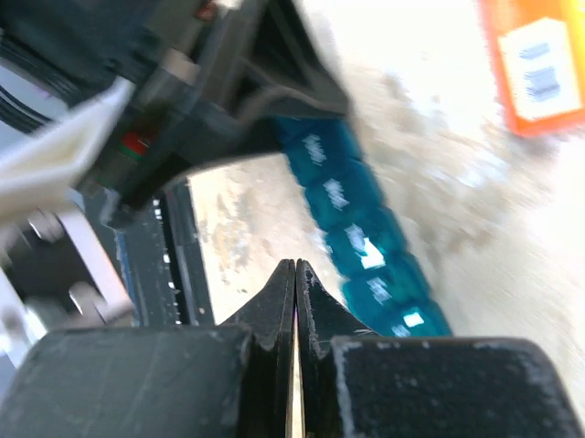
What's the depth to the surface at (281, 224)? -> 0.249 metres.
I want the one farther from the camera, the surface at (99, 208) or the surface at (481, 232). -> The surface at (99, 208).
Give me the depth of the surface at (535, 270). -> 0.172 metres.
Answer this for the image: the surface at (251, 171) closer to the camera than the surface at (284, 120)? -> No.
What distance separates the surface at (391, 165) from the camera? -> 0.204 metres.
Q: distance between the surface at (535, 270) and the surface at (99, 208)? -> 0.361 metres.
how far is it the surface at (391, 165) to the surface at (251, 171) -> 0.102 metres.
